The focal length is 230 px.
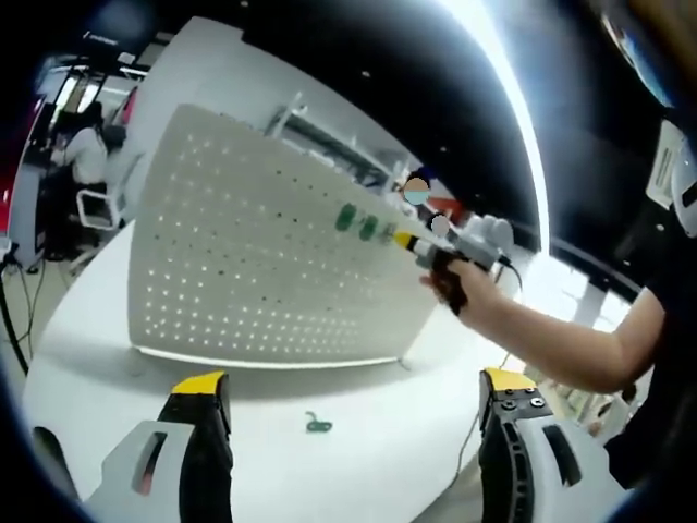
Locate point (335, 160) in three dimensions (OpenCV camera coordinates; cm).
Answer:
(-21.2, -139.2, 281.4)

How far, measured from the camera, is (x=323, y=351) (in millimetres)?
470

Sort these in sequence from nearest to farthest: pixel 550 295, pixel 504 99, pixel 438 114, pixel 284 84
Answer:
pixel 504 99 → pixel 284 84 → pixel 438 114 → pixel 550 295

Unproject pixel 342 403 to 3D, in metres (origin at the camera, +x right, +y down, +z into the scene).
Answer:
(-0.019, 0.268, 0.398)

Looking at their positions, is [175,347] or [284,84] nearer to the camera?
[175,347]

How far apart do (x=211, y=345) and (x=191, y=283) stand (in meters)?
0.121

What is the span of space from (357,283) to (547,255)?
5.539 meters

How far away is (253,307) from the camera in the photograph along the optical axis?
1.103 ft

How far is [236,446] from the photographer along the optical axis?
21.2 cm

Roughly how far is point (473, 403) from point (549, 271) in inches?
197.98

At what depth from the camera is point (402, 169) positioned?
2.829 meters

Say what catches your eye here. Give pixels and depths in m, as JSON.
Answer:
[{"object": "small green hook", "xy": [317, 424], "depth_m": 0.305}, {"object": "perforated mounting plate", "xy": [239, 272], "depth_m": 0.302}, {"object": "white table", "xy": [359, 458], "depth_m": 0.279}]

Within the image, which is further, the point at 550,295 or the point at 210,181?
the point at 550,295

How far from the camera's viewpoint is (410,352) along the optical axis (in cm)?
75.9

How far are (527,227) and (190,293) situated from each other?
18.406 ft

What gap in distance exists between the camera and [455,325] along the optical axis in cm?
146.5

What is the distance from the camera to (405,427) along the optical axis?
38.9 centimetres

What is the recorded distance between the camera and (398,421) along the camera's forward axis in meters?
0.403
